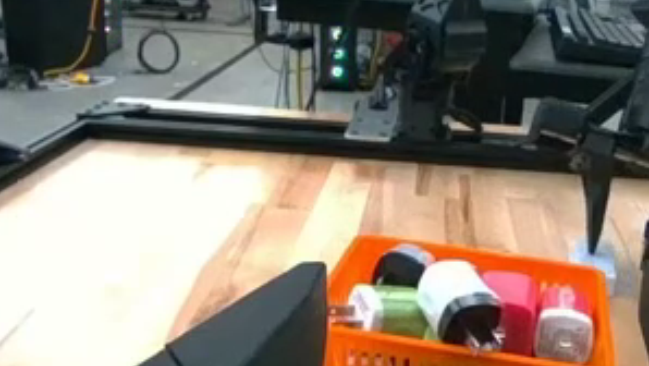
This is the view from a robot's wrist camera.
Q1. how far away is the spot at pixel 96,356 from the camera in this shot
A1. It's about 42.4 centimetres away.

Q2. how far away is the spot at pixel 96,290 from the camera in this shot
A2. It's about 49.3 centimetres away.

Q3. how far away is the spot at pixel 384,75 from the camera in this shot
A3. It's about 75.7 centimetres away.

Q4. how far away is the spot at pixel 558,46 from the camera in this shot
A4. It's about 102.6 centimetres away.

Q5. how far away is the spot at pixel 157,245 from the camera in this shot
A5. It's about 55.8 centimetres away.

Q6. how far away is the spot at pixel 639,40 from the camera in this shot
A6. It's about 102.4 centimetres away.

